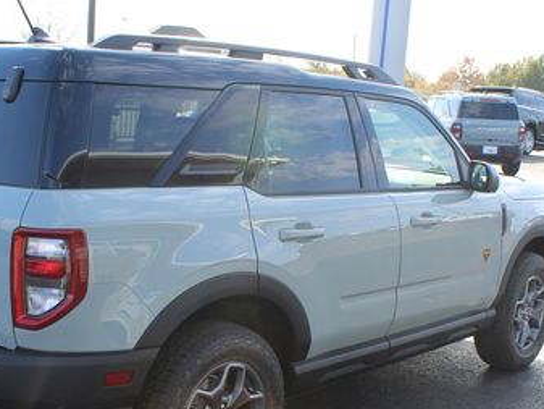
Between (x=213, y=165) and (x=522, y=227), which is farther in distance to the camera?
(x=522, y=227)

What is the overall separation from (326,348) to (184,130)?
1.24 meters

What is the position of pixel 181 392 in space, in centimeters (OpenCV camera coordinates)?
(-35, 72, 298)

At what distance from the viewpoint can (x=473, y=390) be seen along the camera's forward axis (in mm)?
4790

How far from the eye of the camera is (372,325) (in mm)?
3866

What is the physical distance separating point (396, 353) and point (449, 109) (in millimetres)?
14956

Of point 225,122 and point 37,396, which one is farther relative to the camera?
point 225,122

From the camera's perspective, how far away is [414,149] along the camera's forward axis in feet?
14.2

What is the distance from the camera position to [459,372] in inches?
201

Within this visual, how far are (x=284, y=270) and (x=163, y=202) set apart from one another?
67 cm

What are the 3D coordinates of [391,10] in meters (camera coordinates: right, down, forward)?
(1.65, -2.68, 11.23)

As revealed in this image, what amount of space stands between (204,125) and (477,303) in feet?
7.31

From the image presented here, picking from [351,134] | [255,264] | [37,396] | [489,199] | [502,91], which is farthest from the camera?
[502,91]

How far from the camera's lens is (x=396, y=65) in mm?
11368

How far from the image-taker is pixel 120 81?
2988 mm

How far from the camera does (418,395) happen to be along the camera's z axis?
4.67 m

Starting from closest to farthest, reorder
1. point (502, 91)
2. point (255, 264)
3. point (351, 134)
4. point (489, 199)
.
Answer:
point (255, 264), point (351, 134), point (489, 199), point (502, 91)

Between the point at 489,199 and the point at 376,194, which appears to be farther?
the point at 489,199

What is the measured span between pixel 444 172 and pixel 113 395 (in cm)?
241

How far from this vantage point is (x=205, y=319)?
319 centimetres

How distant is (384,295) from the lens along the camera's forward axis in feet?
12.8

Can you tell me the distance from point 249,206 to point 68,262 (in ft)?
2.80

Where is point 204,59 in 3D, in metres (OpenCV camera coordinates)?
(-0.28, -0.60, 3.32)
